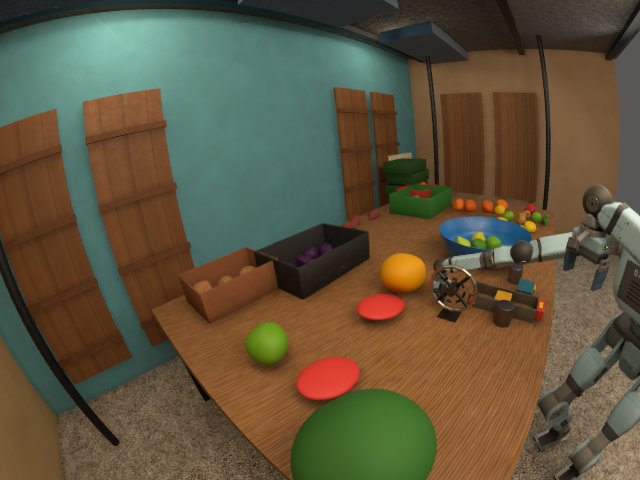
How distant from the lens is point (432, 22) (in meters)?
2.362

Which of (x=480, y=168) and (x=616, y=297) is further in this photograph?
(x=480, y=168)

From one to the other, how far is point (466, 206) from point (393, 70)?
2667 millimetres

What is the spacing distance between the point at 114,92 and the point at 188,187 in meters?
0.979

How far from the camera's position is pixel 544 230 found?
75.66 inches

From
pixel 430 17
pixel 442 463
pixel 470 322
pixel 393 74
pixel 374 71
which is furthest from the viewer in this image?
pixel 393 74

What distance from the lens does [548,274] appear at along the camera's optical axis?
1.315 m

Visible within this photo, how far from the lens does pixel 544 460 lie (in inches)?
34.39

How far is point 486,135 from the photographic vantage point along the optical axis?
3.678m

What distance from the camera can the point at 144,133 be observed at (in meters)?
1.651

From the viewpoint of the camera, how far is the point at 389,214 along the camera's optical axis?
2773mm

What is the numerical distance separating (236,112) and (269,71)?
57.4cm

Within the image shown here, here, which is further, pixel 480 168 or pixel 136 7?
pixel 480 168

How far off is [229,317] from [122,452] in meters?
1.358

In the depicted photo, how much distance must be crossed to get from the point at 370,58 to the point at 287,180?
2292mm

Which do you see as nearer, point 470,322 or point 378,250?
point 470,322

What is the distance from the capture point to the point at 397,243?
2055mm

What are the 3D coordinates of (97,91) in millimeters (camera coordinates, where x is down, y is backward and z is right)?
(-1046, -1355, -1568)

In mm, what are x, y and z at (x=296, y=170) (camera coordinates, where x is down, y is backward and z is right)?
(-713, -2831, -241)

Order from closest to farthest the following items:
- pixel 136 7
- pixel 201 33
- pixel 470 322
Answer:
pixel 470 322 → pixel 136 7 → pixel 201 33

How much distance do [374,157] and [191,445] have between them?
3806mm

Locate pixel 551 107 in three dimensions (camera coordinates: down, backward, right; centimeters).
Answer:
(-190.4, -277.0, 332.6)

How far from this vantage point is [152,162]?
1.746 meters
